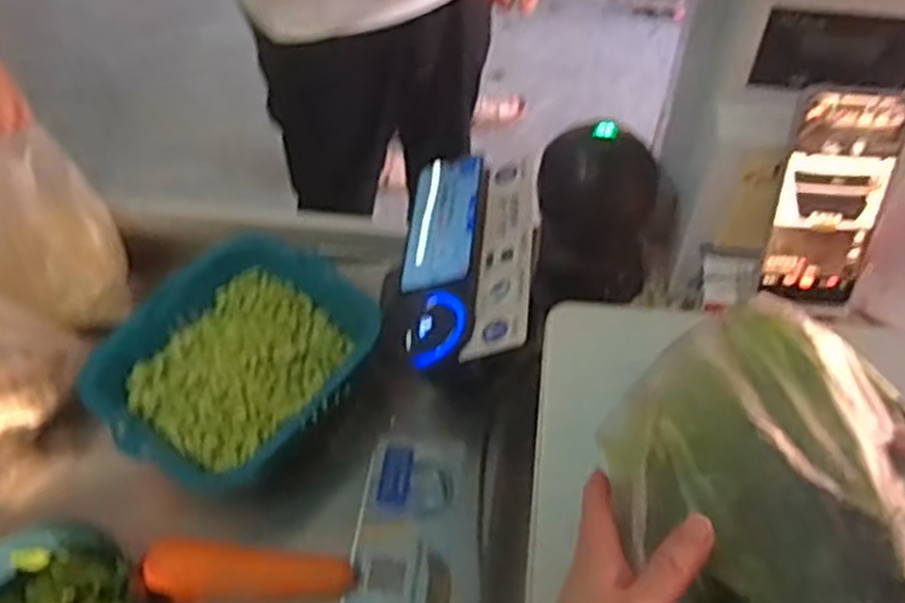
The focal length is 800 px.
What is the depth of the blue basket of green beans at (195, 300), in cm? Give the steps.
Endpoints: (328, 259), (135, 459)
Real size ≈ 25.8 cm
Size in pixels = √((328 − 135)² + (459 − 259)²) = 278 px
Distance = focal length × real size ÷ size in pixels = 800 × 25.8 ÷ 278 = 74.2 cm
